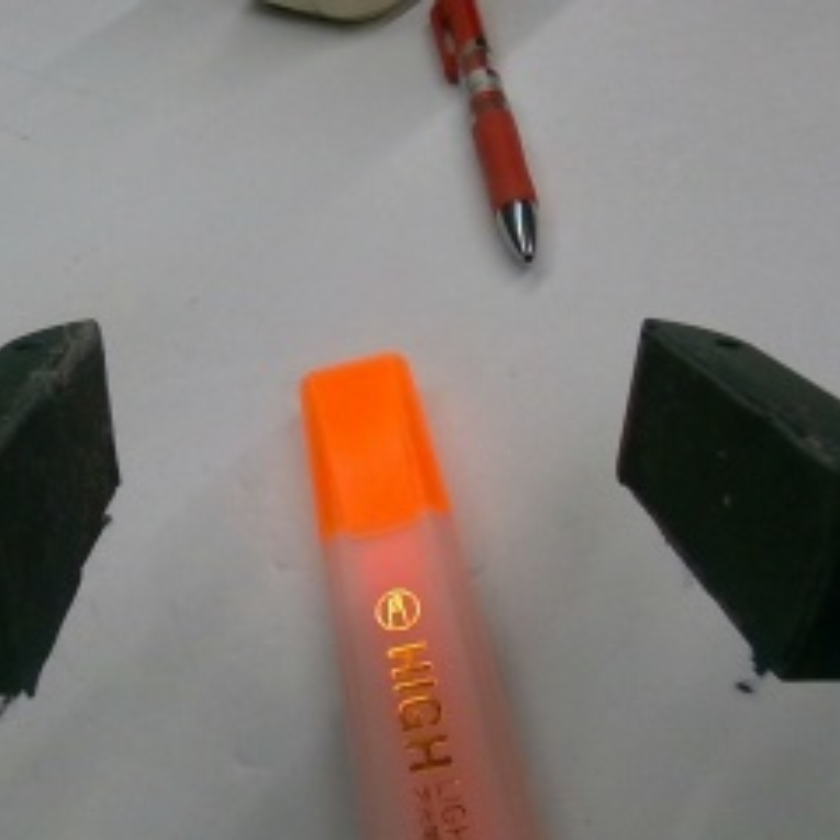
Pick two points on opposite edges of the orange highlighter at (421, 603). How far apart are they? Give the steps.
Physical size ≈ 2.3 cm
Edge pixels: (335, 619), (472, 594)
Size in pixels = √((472 − 335)² + (619 − 594)²) = 139 px
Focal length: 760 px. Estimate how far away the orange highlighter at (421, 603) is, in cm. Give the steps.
Distance = focal length × physical size ÷ size in pixels = 760 × 2.3 ÷ 139 = 12.6 cm
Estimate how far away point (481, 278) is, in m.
0.182
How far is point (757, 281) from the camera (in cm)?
16.3
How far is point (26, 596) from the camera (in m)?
0.080
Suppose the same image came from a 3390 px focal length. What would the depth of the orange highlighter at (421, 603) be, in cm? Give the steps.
Distance = focal length × physical size ÷ size in pixels = 3390 × 2.3 ÷ 139 = 56.1 cm
